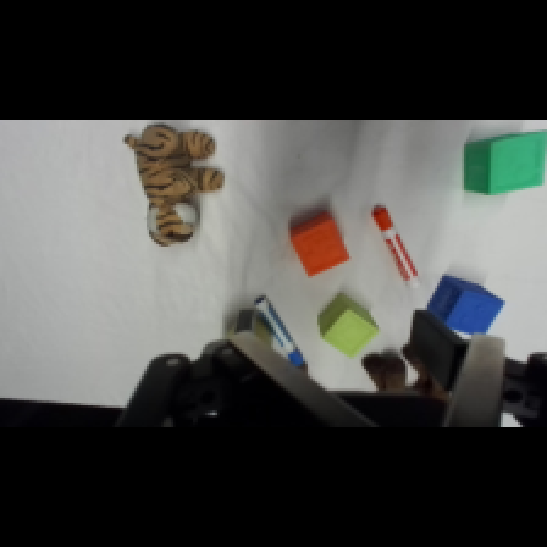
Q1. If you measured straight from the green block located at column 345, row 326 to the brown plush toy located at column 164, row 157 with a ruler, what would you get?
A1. 29.7 centimeters.

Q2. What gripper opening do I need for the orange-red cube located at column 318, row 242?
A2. 5.5 centimeters.

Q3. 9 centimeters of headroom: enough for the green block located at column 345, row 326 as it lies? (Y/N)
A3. Y.

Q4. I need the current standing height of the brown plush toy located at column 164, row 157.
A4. 7.5 centimeters.

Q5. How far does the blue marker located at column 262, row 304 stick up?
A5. 1.6 centimeters.

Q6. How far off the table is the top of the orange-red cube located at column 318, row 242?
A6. 4.9 centimeters.

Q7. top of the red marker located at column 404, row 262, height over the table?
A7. 1.6 centimeters.

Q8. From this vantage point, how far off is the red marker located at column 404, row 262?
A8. 39.6 centimeters.

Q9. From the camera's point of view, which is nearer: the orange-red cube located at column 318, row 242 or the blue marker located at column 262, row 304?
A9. The orange-red cube.

